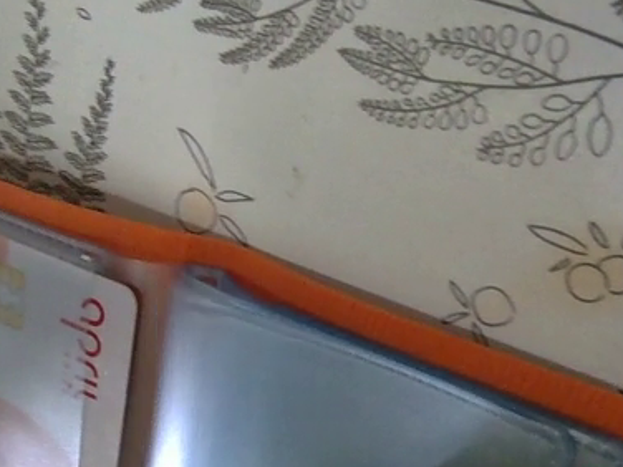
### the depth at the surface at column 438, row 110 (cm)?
8.7cm

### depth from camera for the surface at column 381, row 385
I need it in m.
0.091m

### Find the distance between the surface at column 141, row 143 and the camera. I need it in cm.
11.6cm

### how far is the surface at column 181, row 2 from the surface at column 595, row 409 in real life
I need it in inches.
3.4in

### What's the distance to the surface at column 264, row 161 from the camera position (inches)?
4.1in

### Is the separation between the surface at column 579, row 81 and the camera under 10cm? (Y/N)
Y

